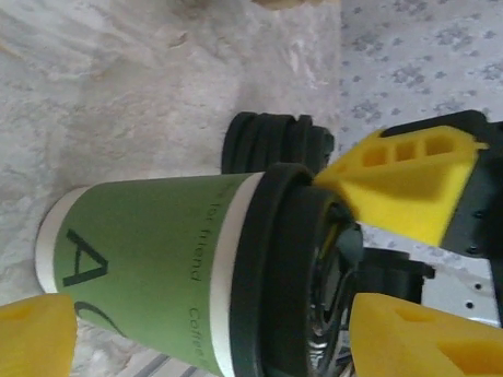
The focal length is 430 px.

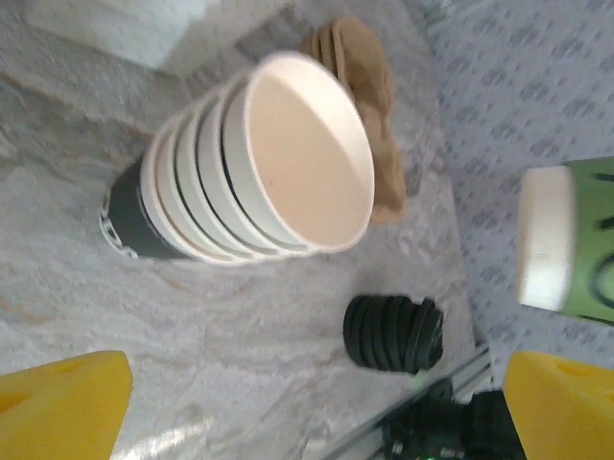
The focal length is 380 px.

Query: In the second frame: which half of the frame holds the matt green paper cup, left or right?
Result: right
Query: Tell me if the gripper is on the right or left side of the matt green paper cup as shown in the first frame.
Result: right
